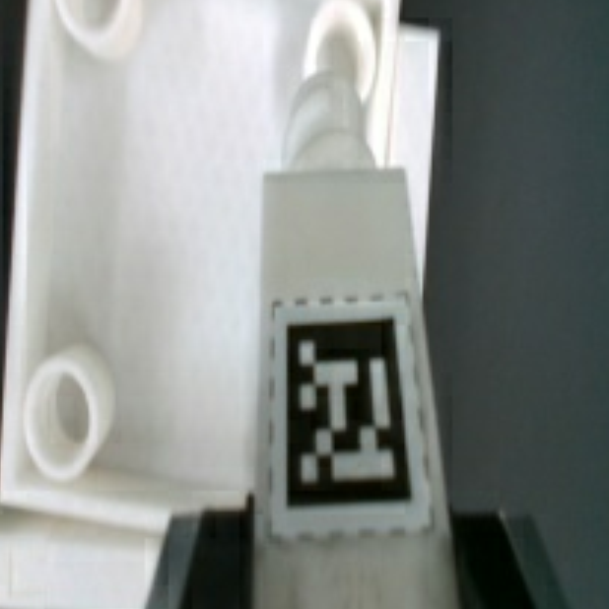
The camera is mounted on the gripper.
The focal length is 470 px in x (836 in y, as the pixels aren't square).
> Estimate the real-world distance between pixel (243, 311) and pixel (87, 196).
About 84 mm.
> Would pixel (577, 456) be more than 200 mm from the camera in this shot? (yes/no)
Yes.
> Depth to pixel (450, 412), please.
That's 264 mm.
> What's the length of the vector from pixel (66, 294) to pixel (533, 344)?
That's roughly 253 mm.
